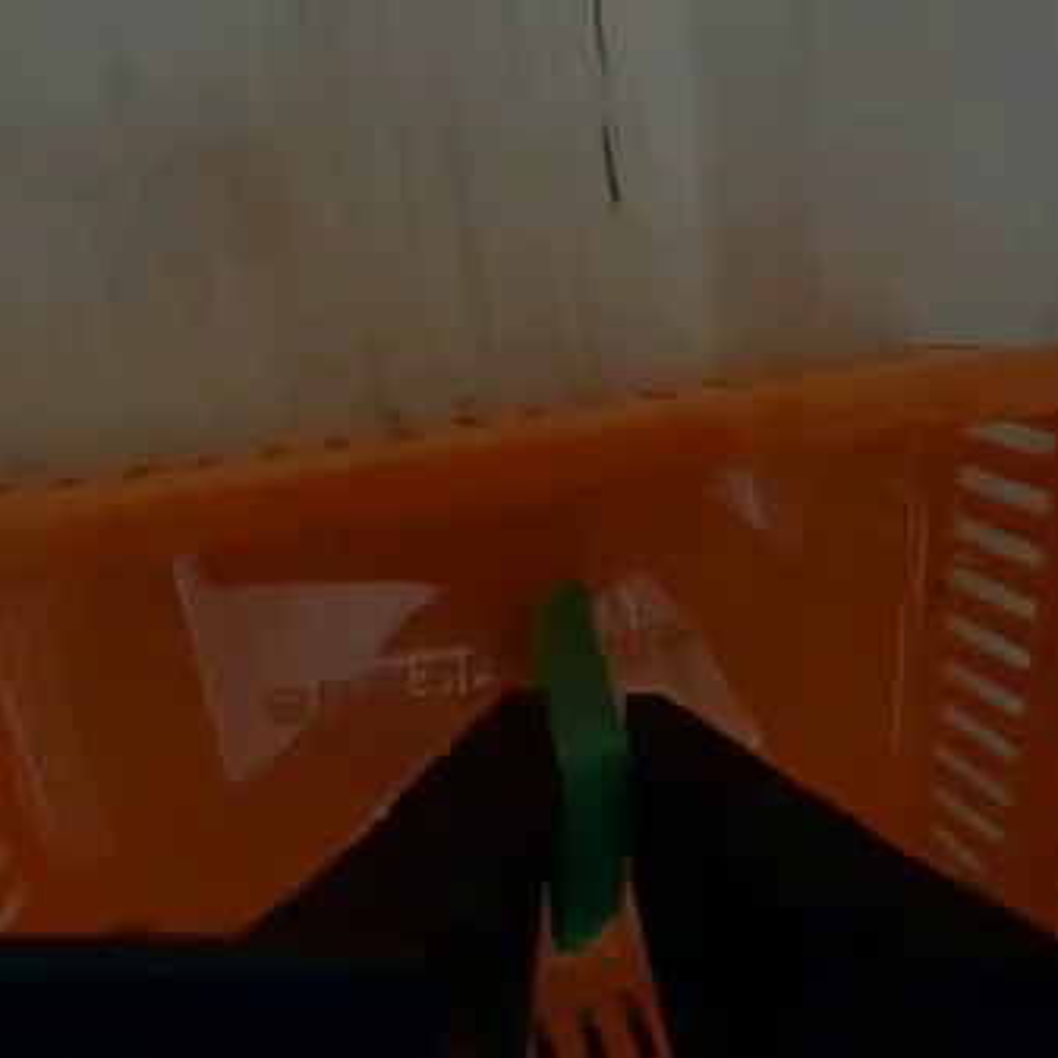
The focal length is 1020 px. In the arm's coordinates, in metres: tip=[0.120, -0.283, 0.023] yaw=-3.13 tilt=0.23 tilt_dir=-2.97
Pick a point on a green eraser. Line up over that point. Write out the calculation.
Green eraser: at (577, 757)
Where the gripper would land: (532, 650)
Error right in the picture ~ -0.007 m, ignoring height (the point only appears right of the landing spot because of the viewpoint)
Error up in the picture ~ 0.006 m, ignoring height (the point only appears below the landing spot because of the viewpoint)
Picture right, in the arm's axes = (cos(yaw), sin(yaw)) = (cos(-3.13), sin(-3.13)) = (-1.000, -0.012)
Picture up, in the arm's axes = (-sin(yaw), cos(yaw)) = (0.012, -1.000)
Move = error right * picture right + error up * picture up = -0.007 * (-1.000, -0.012) + 0.006 * (0.012, -1.000) = (0.007, -0.006) m
New position = tip + move = (0.120, -0.283) + (0.007, -0.006) = (0.127, -0.289) m
Distance to move = sqrt(0.007**2 + (-0.006)**2) = 0.009 m
Lined up before moving (within 0.02 m)? 0.009 < 0.02, so yes
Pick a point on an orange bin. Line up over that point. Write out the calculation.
Orange bin: at (1006, 540)
Where the gripper would land: (532, 650)
Error right in the picture ~ 0.055 m
Error up in the picture ~ 0.016 m
Picture right, in the arm's axes = (cos(yaw), sin(yaw)) = (cos(-3.13), sin(-3.13)) = (-1.000, -0.012)
Picture up, in the arm's axes = (-sin(yaw), cos(yaw)) = (0.012, -1.000)
Move = error right * picture right + error up * picture up = 0.055 * (-1.000, -0.012) + 0.016 * (0.012, -1.000) = (-0.055, -0.017) m
New position = tip + move = (0.120, -0.283) + (-0.055, -0.017) = (0.065, -0.300) m
Distance to move = sqrt((-0.055)**2 + (-0.017)**2) = 0.058 m
Lined up before moving (within 0.02 m)? 0.058 >= 0.02, so no
